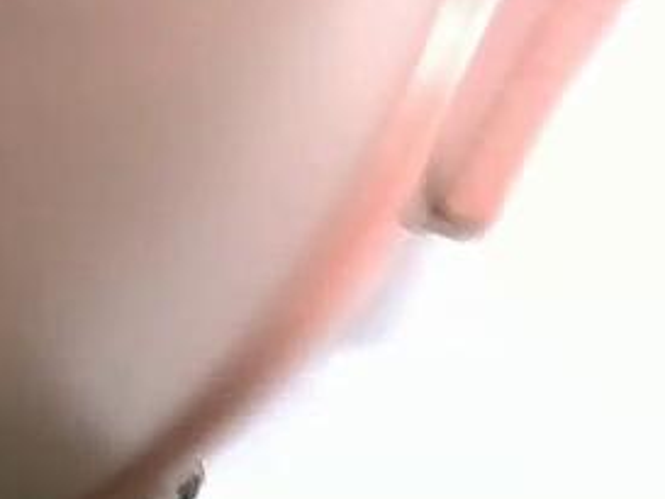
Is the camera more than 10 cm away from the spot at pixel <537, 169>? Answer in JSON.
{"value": true}
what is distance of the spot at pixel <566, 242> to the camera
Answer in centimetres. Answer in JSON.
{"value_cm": 22.8}
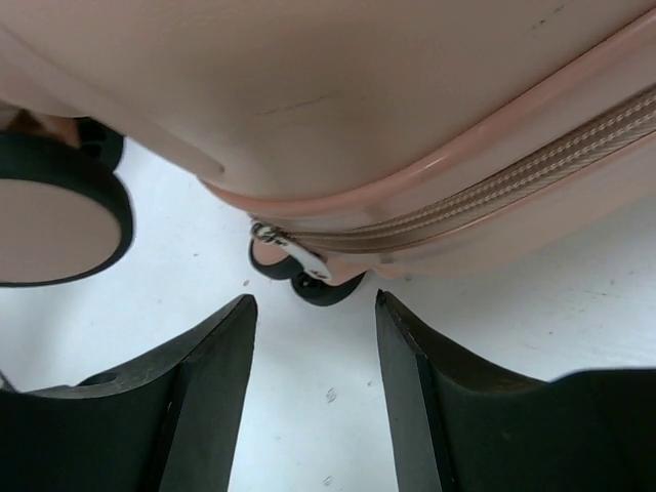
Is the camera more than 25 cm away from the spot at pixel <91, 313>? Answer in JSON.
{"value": true}
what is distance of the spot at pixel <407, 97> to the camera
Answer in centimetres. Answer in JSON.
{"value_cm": 8.1}
